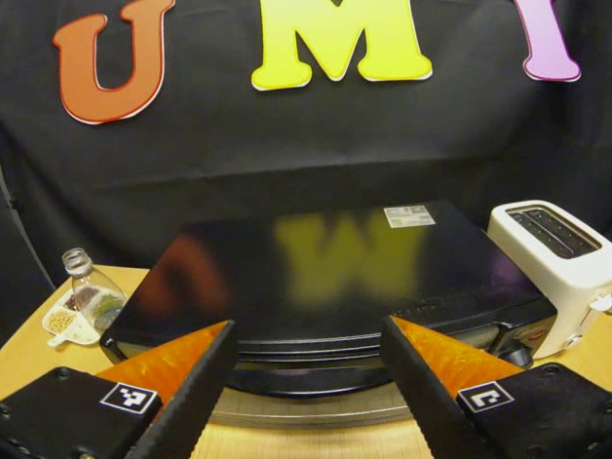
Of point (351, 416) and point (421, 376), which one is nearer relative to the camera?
point (421, 376)

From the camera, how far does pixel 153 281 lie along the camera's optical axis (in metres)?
0.233

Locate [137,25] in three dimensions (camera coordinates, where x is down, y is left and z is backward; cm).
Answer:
(-43.1, 33.5, -41.1)

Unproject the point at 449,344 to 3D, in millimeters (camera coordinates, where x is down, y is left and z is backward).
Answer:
(56, -58, -112)

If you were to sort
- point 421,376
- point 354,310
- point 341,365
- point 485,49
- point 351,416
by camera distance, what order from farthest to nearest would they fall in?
point 485,49, point 351,416, point 354,310, point 341,365, point 421,376

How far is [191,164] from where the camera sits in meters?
0.536

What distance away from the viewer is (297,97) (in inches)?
19.14

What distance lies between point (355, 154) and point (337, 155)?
0.031 meters

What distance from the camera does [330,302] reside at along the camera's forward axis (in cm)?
19.7

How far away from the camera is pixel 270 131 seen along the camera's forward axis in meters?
0.511

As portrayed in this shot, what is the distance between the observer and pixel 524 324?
0.150 m

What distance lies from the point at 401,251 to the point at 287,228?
0.374 feet

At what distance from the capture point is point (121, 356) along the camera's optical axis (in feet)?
0.562

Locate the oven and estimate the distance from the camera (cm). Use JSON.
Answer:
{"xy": [317, 278], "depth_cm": 22.3}

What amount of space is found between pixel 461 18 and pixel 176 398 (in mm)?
690

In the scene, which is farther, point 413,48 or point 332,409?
point 413,48

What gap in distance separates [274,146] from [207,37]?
26.8 centimetres

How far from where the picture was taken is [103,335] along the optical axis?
172 mm
